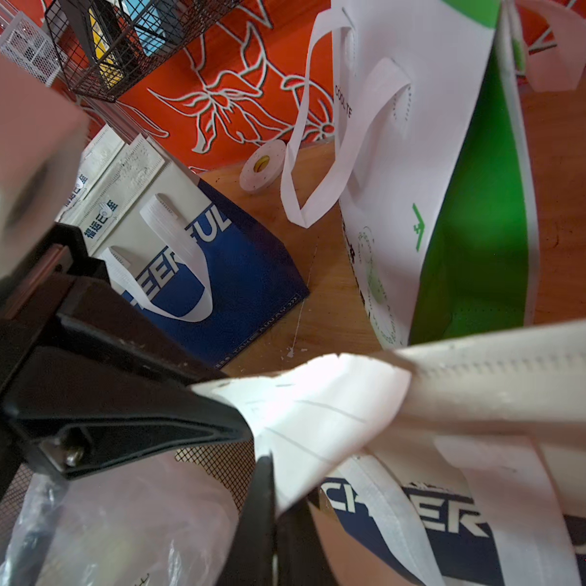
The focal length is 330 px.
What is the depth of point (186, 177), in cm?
33.6
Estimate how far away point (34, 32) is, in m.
0.597
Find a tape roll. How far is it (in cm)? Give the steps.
Location: (261, 169)
Edge pixels: (243, 190), (284, 143)
Size in pixels = √((284 - 243)² + (190 - 143)²) = 62 px
Actual size ≈ 12.0 cm
Depth = focal length × actual size / size in pixels = 330 × 12.0 / 62 = 63.9 cm
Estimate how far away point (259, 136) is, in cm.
70.3
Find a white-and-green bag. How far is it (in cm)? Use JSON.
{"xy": [428, 177], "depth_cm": 15.9}
